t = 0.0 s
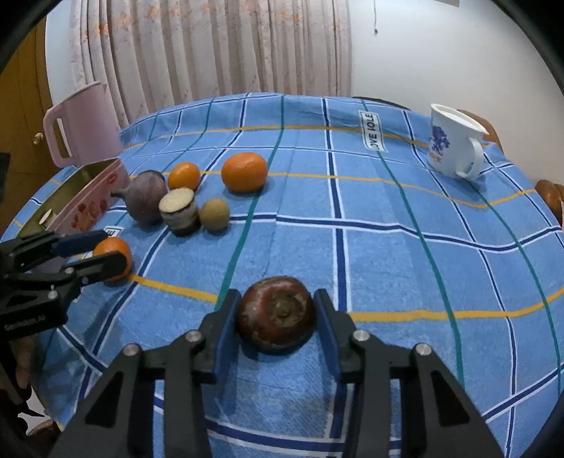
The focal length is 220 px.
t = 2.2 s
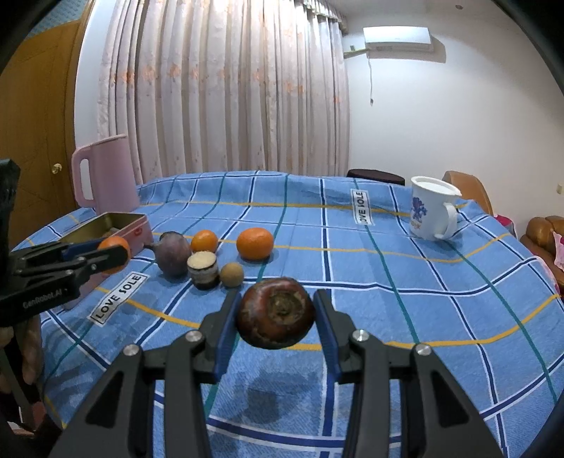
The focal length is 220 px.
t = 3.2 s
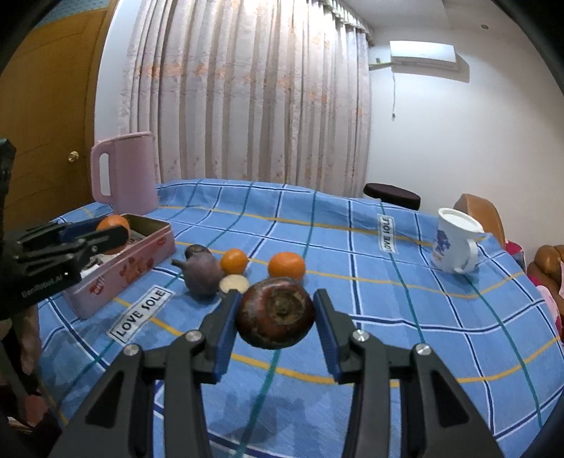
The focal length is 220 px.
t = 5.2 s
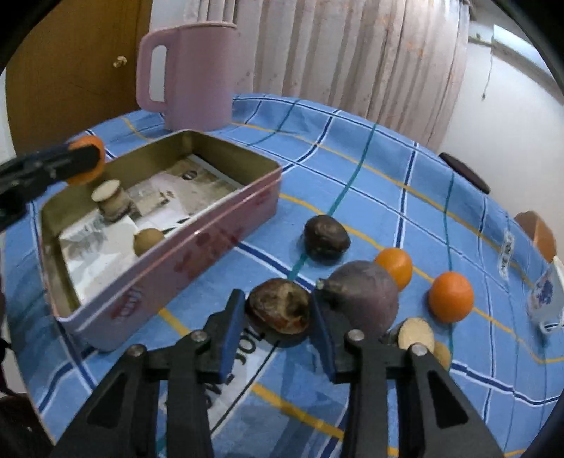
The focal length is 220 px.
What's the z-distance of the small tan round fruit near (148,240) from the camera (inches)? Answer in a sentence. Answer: The small tan round fruit near (148,240) appears at a camera distance of 5.2 inches.
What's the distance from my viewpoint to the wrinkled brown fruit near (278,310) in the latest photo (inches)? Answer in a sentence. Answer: The wrinkled brown fruit near (278,310) in the latest photo is at a depth of 4.0 inches.
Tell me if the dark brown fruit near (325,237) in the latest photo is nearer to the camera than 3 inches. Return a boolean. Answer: False
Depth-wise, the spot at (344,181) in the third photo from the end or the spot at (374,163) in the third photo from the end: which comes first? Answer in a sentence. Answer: In the depth comparison of the spot at (344,181) in the third photo from the end and the spot at (374,163) in the third photo from the end, the closer one is the spot at (344,181) in the third photo from the end.
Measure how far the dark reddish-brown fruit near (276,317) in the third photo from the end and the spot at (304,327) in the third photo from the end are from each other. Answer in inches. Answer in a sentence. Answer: The 3D distance between the dark reddish-brown fruit near (276,317) in the third photo from the end and the spot at (304,327) in the third photo from the end comes to 0.6 inches.
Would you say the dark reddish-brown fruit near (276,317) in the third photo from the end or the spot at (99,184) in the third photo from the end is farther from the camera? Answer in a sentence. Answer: Seen from the camera, of the dark reddish-brown fruit near (276,317) in the third photo from the end and the spot at (99,184) in the third photo from the end the further one is the spot at (99,184) in the third photo from the end.
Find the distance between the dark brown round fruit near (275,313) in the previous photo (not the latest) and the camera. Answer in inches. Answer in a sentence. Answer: Looking through the camera, the dark brown round fruit near (275,313) in the previous photo (not the latest) is about 3.9 inches away.
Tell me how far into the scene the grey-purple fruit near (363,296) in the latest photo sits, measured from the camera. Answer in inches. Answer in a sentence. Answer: From the lens, the grey-purple fruit near (363,296) in the latest photo is about 4.0 inches away.
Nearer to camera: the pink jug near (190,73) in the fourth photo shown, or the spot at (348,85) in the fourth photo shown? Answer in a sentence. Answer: Between the pink jug near (190,73) in the fourth photo shown and the spot at (348,85) in the fourth photo shown, the one closer to the camera is the pink jug near (190,73) in the fourth photo shown.
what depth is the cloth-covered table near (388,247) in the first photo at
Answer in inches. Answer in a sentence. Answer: The cloth-covered table near (388,247) in the first photo appears at a camera distance of 5.8 inches.
